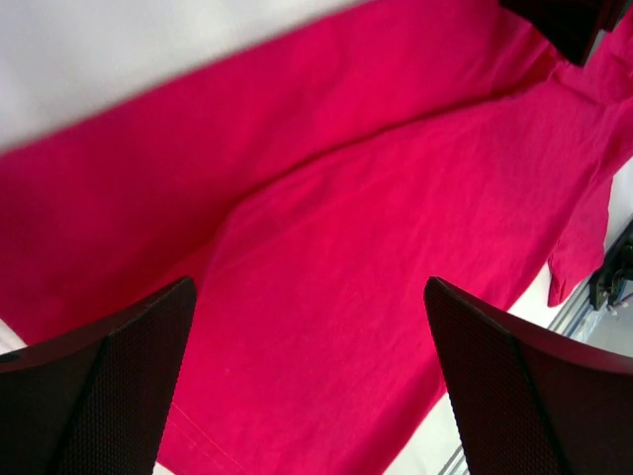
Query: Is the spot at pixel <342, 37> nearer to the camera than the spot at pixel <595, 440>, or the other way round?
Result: The spot at pixel <595, 440>
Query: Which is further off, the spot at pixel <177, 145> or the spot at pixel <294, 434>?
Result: The spot at pixel <294, 434>
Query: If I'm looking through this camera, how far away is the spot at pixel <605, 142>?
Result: 47.5cm
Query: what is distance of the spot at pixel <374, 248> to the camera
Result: 27.2cm
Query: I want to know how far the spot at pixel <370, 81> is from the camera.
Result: 23.7cm
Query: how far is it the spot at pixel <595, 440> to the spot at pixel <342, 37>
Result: 21.6cm
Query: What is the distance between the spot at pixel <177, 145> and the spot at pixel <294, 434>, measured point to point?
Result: 20.2cm
